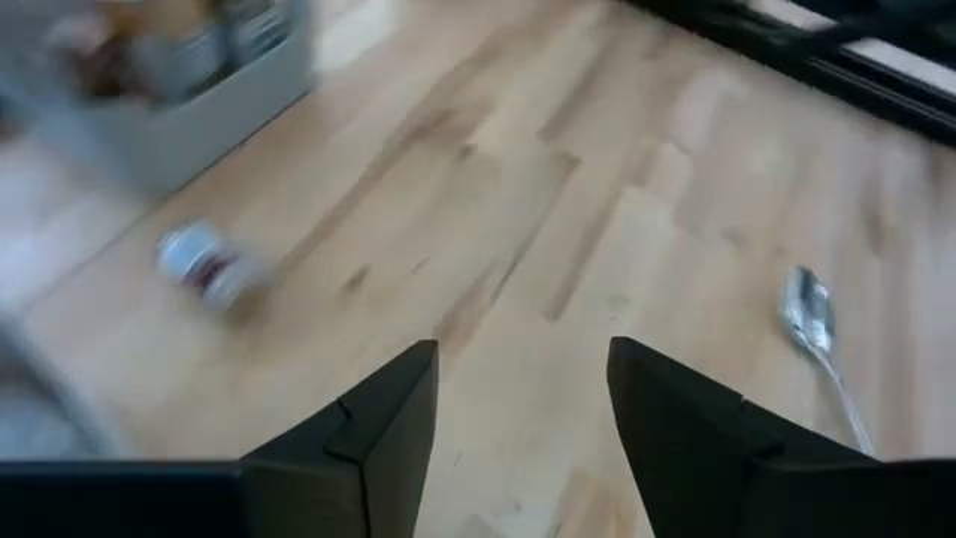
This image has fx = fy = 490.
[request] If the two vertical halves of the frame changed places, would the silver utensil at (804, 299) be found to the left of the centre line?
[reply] yes
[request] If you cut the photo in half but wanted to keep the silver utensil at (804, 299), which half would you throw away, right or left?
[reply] left
